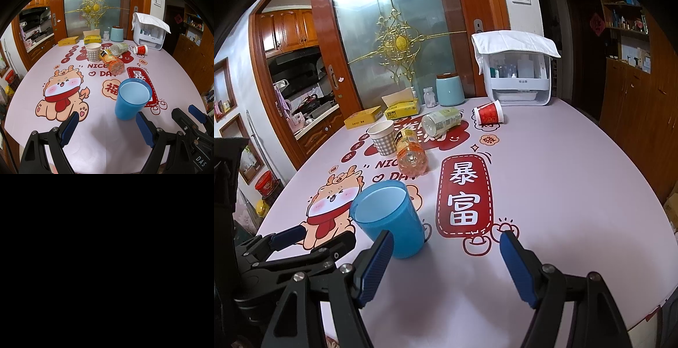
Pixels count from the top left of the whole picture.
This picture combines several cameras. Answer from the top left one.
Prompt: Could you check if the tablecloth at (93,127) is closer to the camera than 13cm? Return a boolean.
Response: False

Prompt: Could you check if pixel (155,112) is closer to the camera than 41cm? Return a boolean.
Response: True

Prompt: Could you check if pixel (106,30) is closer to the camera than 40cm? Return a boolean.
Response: False

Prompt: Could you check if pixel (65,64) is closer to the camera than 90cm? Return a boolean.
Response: True

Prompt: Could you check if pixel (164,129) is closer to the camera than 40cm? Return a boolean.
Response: True

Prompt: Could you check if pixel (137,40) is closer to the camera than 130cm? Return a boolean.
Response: True

